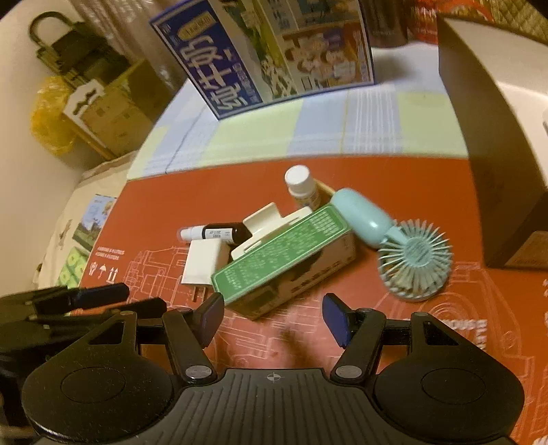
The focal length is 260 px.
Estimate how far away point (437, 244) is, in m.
0.17
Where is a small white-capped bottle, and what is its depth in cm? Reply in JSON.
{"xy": [301, 184], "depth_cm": 23.3}
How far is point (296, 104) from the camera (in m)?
0.36
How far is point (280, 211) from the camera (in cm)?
28.0
